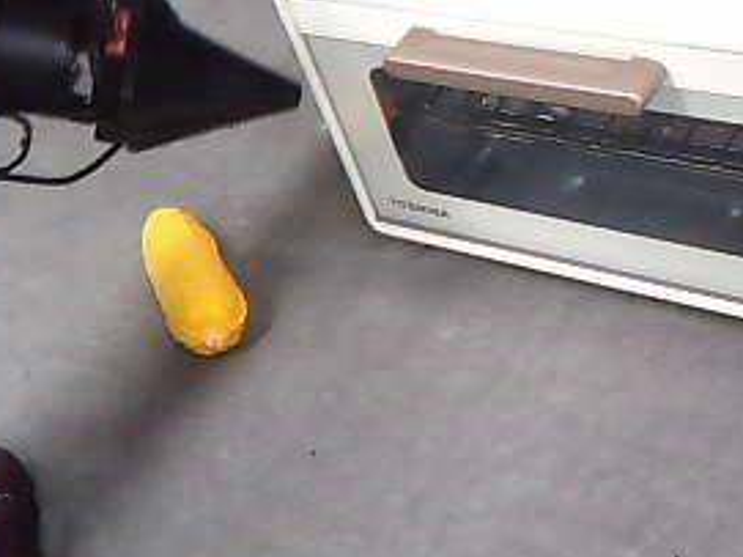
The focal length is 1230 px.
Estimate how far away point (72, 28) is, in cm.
56.1
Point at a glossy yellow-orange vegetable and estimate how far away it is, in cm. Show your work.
Pixel: (193, 283)
Opposite edges: (154, 293), (226, 266)
Span in the image = sqrt((226 - 154)^2 + (293 - 266)^2) = 77 px
Actual span ≈ 4.7 cm
Distance = focal length * actual span / span in the image = 1230 * 4.7 / 77 = 75.1 cm
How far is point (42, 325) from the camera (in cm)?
80.9
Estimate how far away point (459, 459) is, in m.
0.669
